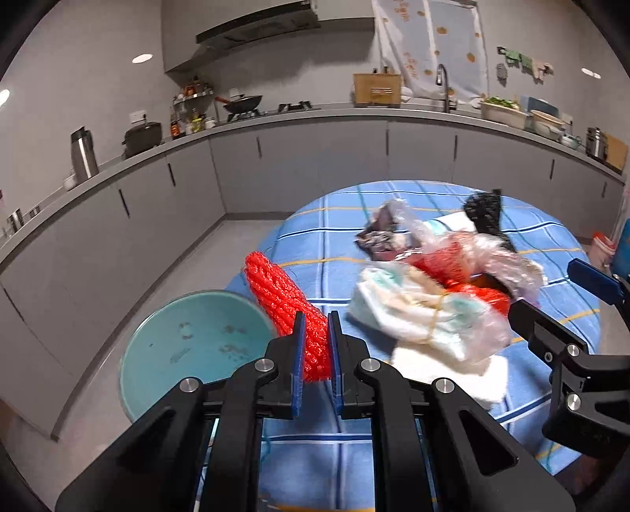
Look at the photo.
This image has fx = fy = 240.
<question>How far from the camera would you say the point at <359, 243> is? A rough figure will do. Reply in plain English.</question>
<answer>The z-distance from the camera to the point at <359, 243> is 35 centimetres.</answer>
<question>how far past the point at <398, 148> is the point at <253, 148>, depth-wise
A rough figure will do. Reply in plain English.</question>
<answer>The range offset of the point at <253, 148> beyond the point at <398, 148> is 20 centimetres.</answer>
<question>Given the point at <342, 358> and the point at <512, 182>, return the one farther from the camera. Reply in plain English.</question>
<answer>Of the pair the point at <342, 358> and the point at <512, 182>, the one farther out is the point at <512, 182>.</answer>
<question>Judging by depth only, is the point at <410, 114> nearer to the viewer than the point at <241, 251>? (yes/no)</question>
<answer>yes</answer>
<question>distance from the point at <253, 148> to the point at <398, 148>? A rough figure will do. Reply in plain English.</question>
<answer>The segment joining the point at <253, 148> and the point at <398, 148> has a length of 95 centimetres.</answer>
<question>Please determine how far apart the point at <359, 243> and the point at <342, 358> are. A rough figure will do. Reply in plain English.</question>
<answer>Going straight from the point at <359, 243> to the point at <342, 358> covers 28 centimetres.</answer>
